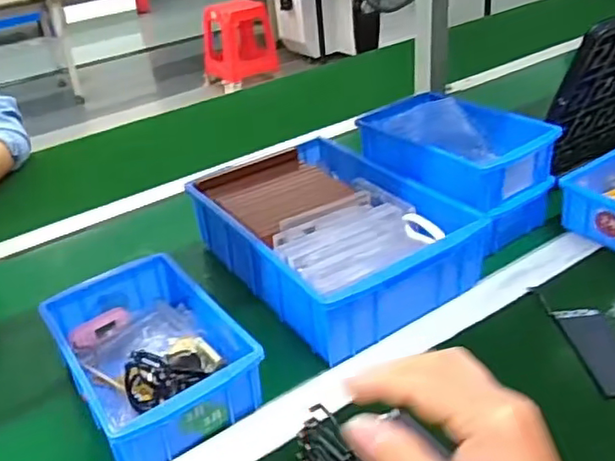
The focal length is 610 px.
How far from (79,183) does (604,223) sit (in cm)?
77.4

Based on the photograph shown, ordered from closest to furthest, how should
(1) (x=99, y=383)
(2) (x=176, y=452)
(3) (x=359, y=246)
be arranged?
(2) (x=176, y=452) → (1) (x=99, y=383) → (3) (x=359, y=246)

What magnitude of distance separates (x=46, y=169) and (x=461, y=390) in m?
0.89

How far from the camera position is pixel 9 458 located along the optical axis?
0.76m

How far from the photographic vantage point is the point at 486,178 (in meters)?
0.64

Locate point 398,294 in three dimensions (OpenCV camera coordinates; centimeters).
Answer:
(8.5, 5.9, 57.9)

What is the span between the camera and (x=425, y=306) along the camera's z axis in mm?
607

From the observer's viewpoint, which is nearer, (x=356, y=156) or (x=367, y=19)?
(x=356, y=156)

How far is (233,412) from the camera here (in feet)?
1.67

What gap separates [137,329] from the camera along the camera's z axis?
59.8 cm

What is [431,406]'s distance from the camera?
0.29m

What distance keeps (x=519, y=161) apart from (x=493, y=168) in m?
0.04

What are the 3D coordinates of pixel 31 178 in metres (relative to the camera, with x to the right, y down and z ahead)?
(-0.454, -0.087, 0.975)

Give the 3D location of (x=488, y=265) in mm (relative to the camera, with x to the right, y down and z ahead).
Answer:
(203, 38, 699)

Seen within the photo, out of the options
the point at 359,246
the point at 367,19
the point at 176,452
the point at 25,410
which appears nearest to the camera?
the point at 176,452

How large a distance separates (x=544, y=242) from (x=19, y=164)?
31.77 inches

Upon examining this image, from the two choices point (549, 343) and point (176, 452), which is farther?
point (549, 343)

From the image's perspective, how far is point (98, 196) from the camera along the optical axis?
98.9cm

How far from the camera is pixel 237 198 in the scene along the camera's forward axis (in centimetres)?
71.2

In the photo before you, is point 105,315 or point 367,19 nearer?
point 105,315

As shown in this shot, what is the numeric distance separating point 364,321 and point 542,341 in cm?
17.1

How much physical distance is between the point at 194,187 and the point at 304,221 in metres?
0.15

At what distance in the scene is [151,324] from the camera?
1.964ft
